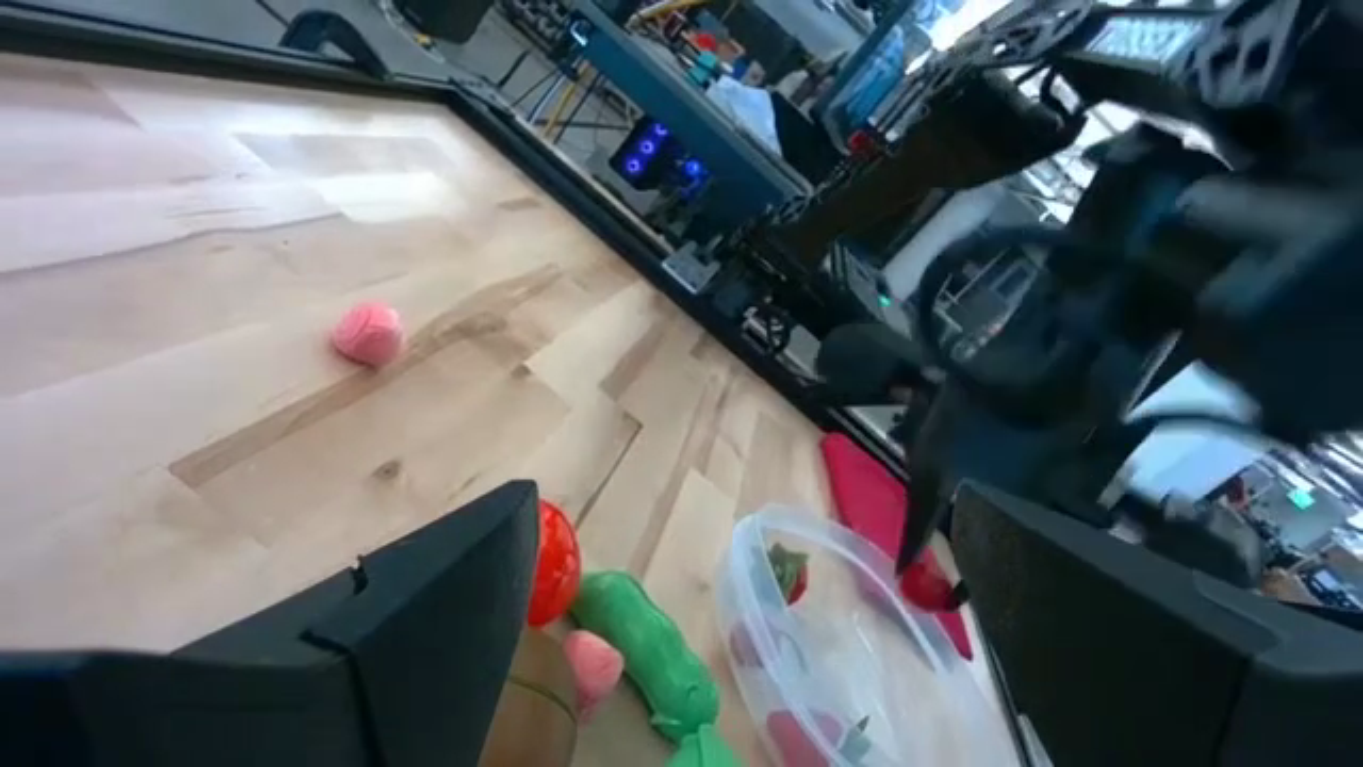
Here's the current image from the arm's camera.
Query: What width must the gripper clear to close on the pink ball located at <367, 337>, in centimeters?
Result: It's about 3.4 cm across.
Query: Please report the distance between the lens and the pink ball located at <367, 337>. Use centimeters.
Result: Approximately 36.3 cm.
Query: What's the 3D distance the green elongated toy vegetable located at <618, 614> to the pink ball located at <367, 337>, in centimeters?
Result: About 19.5 cm, straight-line.
